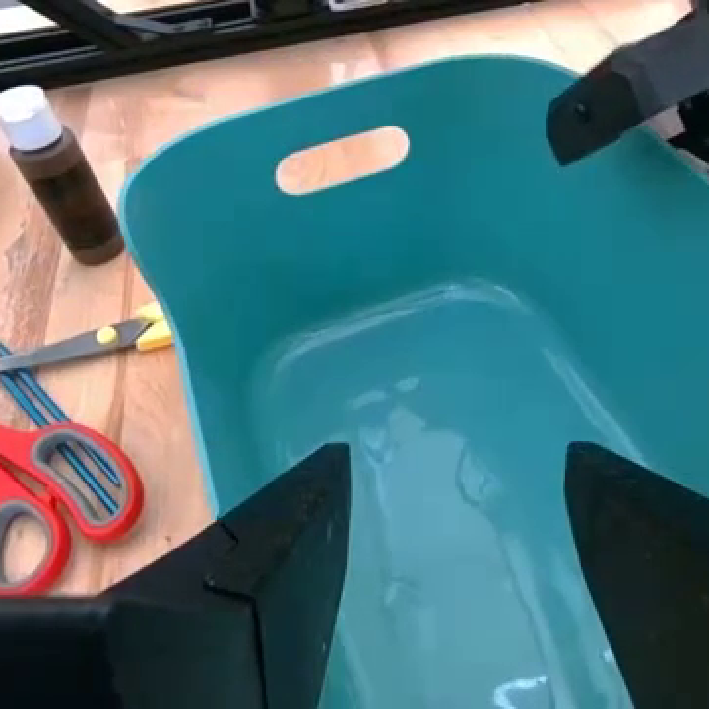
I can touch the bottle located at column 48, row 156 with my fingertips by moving 19.4 cm left, 3.8 cm up and 25.2 cm forward.
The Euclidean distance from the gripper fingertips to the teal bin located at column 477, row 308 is 23.1 cm.
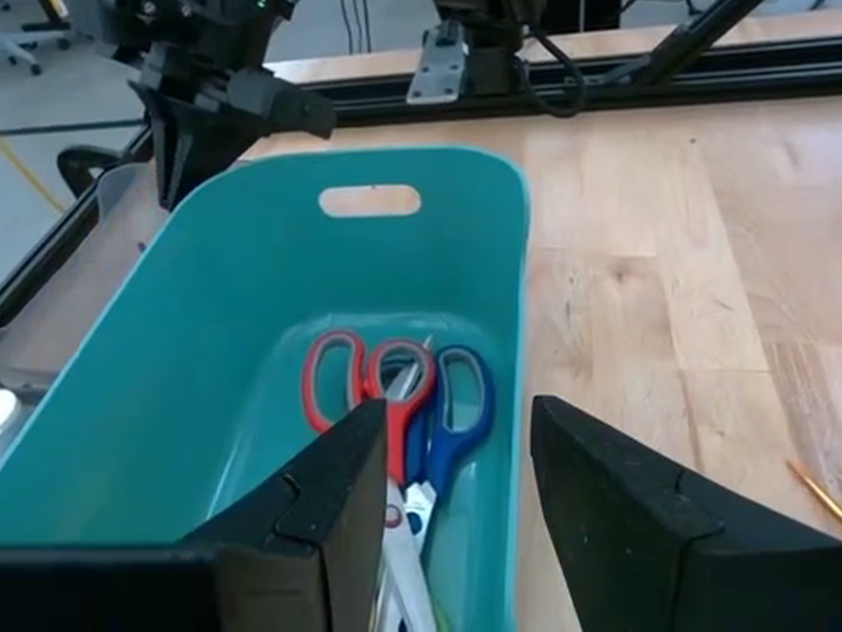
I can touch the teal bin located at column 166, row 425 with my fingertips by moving 13.2 cm left, 10.1 cm down and 16.5 cm forward.
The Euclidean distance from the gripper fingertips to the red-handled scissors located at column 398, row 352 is 23.1 cm.
